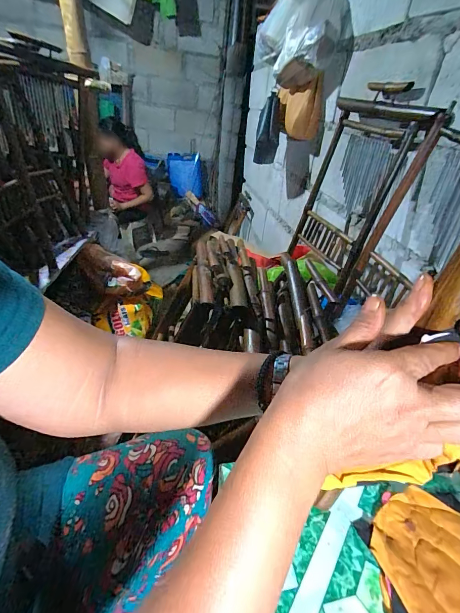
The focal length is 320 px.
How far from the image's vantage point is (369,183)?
824mm

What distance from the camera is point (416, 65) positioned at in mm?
649

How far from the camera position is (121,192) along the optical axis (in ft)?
7.71

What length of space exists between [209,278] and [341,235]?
0.36m

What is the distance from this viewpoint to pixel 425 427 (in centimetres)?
20.3

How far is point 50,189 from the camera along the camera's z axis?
111.6cm

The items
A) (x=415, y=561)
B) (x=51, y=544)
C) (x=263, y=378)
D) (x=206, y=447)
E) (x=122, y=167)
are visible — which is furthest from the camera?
(x=122, y=167)

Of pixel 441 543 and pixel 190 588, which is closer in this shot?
pixel 190 588

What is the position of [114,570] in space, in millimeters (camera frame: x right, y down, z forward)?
(-134, 308, 413)

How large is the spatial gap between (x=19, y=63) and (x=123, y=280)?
800 mm

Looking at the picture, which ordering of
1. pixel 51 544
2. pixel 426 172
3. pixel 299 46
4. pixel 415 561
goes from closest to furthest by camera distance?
pixel 415 561 → pixel 51 544 → pixel 426 172 → pixel 299 46

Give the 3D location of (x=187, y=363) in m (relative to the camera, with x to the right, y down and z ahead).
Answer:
(-0.041, 0.054, 0.325)

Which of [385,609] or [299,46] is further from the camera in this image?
[299,46]

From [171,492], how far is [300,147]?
1.18 metres

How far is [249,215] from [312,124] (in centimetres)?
91.8

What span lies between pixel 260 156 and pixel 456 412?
1.23m

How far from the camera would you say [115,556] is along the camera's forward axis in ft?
1.37

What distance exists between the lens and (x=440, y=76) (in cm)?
59.1

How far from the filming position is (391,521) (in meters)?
0.36

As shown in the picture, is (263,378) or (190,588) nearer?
(190,588)

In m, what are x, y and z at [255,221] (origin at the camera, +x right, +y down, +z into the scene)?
(0.157, -0.528, 1.950)

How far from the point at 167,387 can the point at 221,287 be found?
46.0 centimetres

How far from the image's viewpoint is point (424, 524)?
364 millimetres
